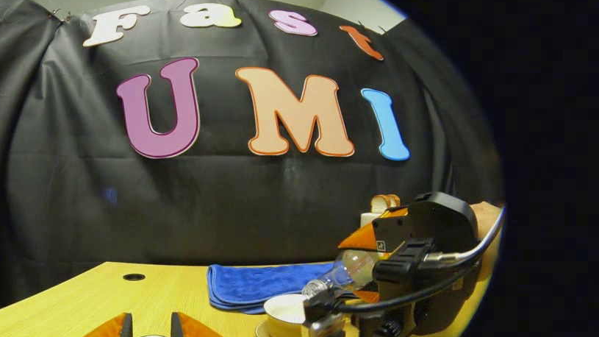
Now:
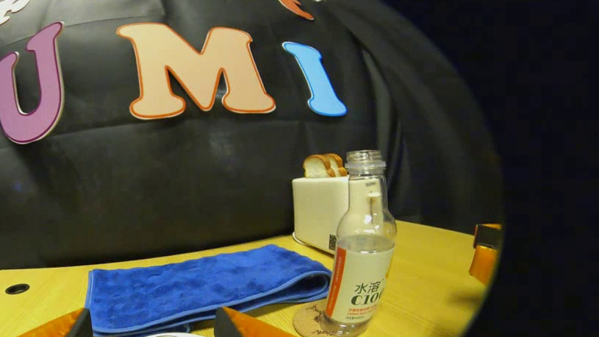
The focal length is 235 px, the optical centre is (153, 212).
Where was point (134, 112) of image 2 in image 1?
[252, 148]
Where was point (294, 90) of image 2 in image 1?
[369, 135]
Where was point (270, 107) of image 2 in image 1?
[350, 151]
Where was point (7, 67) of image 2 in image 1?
[138, 88]
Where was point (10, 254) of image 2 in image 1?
[119, 249]
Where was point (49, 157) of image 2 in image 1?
[175, 172]
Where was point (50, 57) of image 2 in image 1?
[187, 90]
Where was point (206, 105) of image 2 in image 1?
[303, 147]
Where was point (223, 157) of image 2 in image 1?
[312, 190]
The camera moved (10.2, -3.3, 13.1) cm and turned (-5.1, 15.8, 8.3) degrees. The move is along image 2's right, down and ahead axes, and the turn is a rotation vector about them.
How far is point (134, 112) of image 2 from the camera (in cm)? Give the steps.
Match in image 1: (252, 148)
Lens distortion: too large to triangulate
Depth ≈ 45.2 cm
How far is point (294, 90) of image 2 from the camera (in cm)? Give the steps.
Match in image 1: (369, 135)
Lens distortion: too large to triangulate
Depth ≈ 43.6 cm
